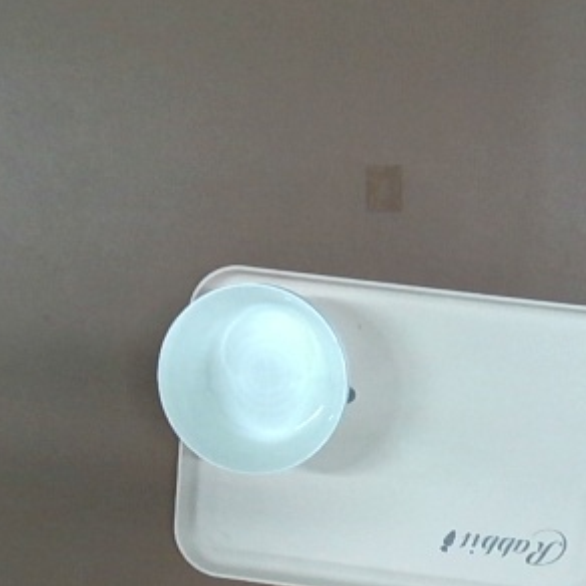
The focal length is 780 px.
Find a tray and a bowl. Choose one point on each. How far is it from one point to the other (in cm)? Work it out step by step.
Tray: pixel (498, 442), depth ~ 53.6 cm
Bowl: pixel (255, 376), depth ~ 52.5 cm
Gap in the image plane ~ 17.1 cm
Depth gap = 53.6 - 52.5 = 1.1 cm
Straight-line distance = sqrt(gap in the image plane**2 + depth gap**2) = sqrt(17.1**2 + 1.1**2) = 17.1 cm
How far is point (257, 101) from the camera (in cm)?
51.1
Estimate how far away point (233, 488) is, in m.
0.55
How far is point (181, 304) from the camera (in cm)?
53.6
